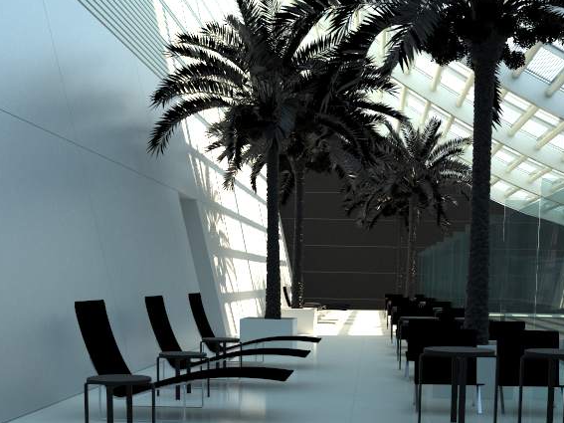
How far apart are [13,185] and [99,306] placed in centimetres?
185

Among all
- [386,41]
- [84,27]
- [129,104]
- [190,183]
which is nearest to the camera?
[84,27]

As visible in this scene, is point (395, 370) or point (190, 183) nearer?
point (395, 370)

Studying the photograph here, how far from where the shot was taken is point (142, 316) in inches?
549

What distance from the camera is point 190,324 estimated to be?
1719cm

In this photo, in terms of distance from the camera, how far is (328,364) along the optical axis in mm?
14238

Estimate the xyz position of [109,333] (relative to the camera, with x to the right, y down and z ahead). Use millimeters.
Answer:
(-1818, 1291, 9291)

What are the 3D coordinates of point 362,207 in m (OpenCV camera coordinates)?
(3.78, -0.17, 41.45)

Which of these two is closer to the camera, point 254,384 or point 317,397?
point 317,397

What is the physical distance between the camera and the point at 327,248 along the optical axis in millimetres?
41470

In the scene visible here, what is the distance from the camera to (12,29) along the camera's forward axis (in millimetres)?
11520

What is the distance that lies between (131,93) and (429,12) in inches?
340

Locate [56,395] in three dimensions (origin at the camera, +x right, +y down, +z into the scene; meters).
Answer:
(-2.50, 2.02, 9.64)

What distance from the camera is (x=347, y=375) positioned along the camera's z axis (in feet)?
41.4

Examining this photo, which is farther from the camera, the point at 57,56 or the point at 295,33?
the point at 295,33

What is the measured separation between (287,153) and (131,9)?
523cm

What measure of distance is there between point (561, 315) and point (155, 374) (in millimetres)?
5790

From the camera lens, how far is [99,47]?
1561cm

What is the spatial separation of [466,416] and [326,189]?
1301 inches

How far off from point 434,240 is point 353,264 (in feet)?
13.0

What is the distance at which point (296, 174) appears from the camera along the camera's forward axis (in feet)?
74.9

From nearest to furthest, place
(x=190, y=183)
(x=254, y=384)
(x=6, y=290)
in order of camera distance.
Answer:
1. (x=6, y=290)
2. (x=254, y=384)
3. (x=190, y=183)

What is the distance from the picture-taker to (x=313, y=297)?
4134 cm
